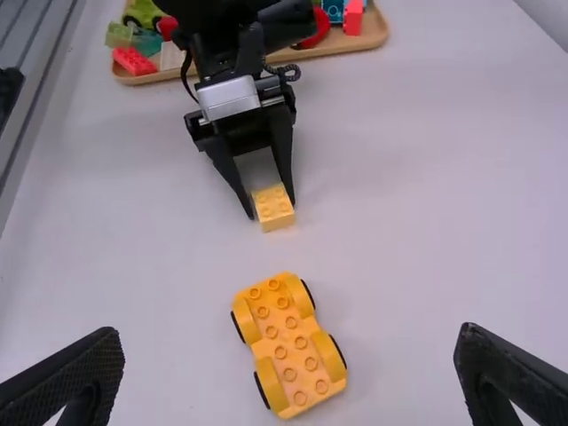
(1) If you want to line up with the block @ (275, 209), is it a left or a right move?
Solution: Left, that's it.
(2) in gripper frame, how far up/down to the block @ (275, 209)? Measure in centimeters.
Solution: It's 5.8 centimeters down.
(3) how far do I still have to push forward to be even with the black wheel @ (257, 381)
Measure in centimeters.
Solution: 9.3 centimeters.
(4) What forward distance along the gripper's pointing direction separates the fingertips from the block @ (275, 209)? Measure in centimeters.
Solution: That'd be 21.7 centimeters.
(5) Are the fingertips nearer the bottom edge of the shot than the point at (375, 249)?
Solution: Yes.
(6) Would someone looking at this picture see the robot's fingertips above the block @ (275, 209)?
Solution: No.
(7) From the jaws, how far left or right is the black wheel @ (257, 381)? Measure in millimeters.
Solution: Just about 20 millimeters left.
